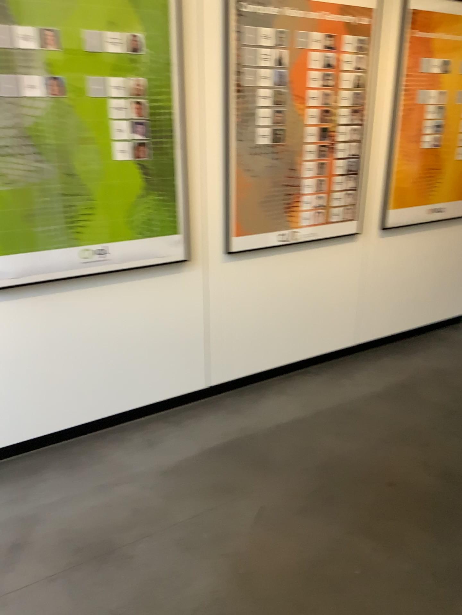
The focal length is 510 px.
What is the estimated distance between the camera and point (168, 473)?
2328 millimetres

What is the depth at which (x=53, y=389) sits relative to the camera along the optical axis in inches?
96.0

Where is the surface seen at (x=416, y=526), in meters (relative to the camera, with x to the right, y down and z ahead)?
(0.73, 0.89, 2.02)

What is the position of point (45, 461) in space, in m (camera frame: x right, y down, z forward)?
(-0.86, 0.75, 2.41)

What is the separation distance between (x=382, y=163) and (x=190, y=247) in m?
1.29

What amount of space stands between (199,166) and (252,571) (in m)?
1.75

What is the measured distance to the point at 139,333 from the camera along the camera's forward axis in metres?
2.58

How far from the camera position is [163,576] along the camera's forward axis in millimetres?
1812

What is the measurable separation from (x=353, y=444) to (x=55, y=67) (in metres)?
2.14

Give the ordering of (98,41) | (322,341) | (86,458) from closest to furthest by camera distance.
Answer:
(98,41)
(86,458)
(322,341)

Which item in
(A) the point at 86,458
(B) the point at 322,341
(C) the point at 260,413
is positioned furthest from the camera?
(B) the point at 322,341

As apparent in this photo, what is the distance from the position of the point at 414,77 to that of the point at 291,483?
2.32 m

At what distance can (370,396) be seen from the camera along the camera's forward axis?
294cm

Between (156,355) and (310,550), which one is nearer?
(310,550)

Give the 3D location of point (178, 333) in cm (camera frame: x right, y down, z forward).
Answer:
(-27, 17, 269)

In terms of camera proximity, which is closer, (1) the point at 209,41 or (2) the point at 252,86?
(1) the point at 209,41

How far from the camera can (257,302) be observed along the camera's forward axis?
2889 mm

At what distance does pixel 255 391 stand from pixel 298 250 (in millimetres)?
863

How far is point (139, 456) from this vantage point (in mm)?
2441

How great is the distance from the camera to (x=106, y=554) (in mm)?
1903

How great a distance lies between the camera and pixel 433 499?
216cm

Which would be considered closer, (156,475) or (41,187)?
(41,187)

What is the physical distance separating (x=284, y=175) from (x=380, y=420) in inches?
54.8
